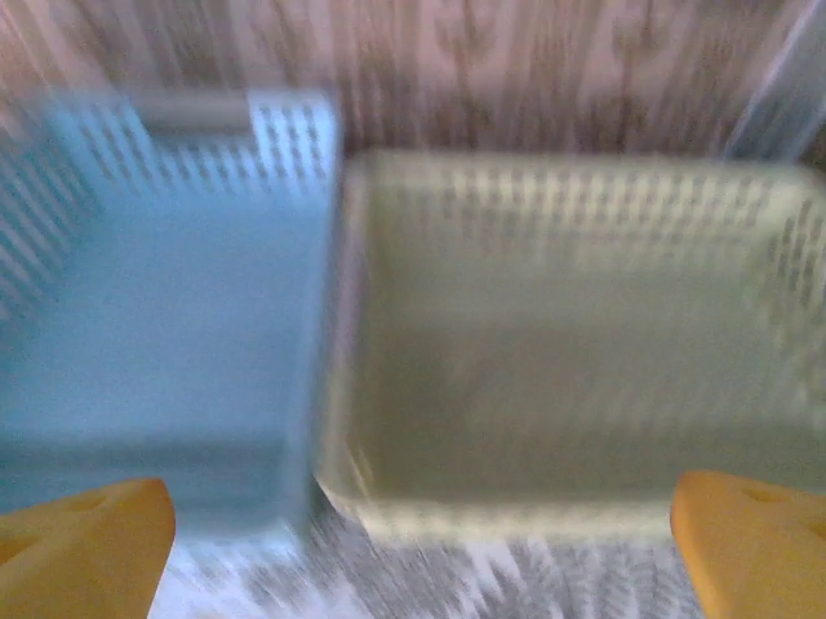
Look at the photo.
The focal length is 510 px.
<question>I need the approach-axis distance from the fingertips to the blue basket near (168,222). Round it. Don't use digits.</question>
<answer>thirty-one centimetres</answer>
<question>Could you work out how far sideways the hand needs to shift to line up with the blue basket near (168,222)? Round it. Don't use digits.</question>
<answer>nineteen centimetres left</answer>
